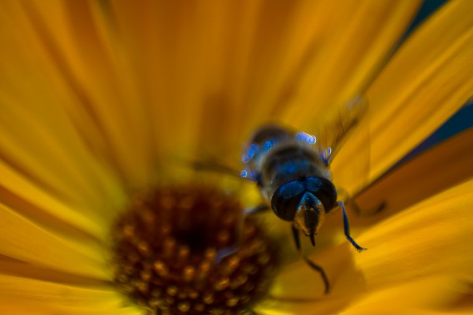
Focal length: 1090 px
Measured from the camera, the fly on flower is 6 cm away.
